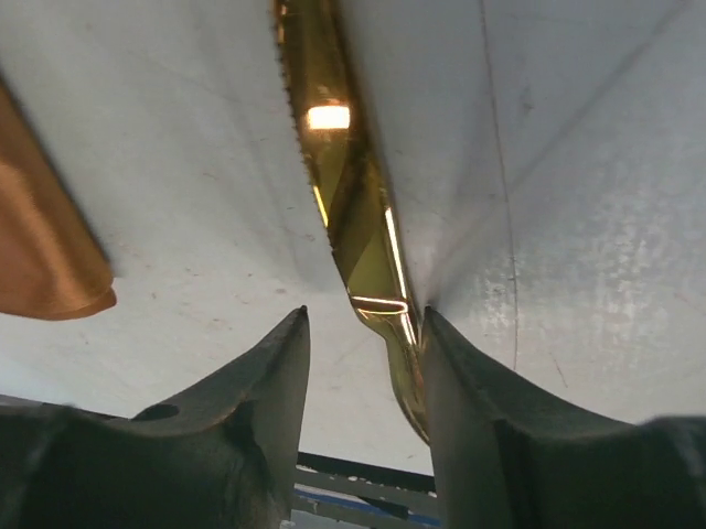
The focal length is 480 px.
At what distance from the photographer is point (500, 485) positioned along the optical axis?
6.4 centimetres

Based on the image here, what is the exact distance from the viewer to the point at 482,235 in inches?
4.64

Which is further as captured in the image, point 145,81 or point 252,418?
point 145,81

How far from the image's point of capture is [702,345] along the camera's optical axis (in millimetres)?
126

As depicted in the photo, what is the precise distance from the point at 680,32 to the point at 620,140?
2.1 centimetres

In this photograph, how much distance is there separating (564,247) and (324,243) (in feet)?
0.210

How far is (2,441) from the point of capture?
0.033m

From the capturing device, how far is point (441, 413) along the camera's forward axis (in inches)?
4.38

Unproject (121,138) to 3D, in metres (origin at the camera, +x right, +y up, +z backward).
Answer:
(-0.061, 0.033, -0.127)

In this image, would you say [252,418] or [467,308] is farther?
[467,308]

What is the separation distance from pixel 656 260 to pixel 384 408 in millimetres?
138

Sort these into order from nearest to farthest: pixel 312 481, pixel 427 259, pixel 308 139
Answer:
pixel 308 139 → pixel 427 259 → pixel 312 481

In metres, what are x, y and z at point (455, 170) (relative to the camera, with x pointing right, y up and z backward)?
(0.023, 0.021, -0.105)

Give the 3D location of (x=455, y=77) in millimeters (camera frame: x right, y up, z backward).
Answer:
(19, 35, -89)

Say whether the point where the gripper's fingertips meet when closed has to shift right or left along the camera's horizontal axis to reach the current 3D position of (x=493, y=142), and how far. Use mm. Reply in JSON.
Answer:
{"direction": "right", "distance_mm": 25}

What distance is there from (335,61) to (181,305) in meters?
0.131

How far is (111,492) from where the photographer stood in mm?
42

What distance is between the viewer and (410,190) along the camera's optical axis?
11.3cm

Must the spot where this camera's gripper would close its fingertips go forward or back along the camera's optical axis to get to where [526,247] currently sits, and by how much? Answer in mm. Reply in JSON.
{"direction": "back", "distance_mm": 33}

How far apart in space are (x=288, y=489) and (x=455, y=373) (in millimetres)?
54

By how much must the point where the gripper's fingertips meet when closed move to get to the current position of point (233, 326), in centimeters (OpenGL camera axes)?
(-5.2, -0.8, -4.4)

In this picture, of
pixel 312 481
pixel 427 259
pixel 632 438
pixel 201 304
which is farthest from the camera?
pixel 312 481

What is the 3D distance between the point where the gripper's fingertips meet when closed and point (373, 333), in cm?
2.0

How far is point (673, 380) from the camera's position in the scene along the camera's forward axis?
141mm

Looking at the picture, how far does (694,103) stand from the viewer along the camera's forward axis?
0.080 m

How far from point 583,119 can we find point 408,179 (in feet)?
0.127
